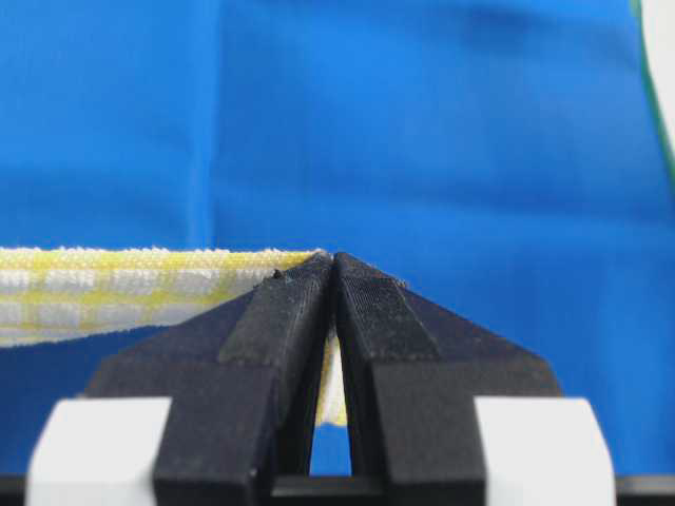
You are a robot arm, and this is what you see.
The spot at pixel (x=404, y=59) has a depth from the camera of 14.1in.
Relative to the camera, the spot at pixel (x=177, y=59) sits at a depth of 12.7in.
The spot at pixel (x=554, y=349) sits 12.1in from the camera.
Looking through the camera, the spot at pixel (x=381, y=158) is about 12.9in away.
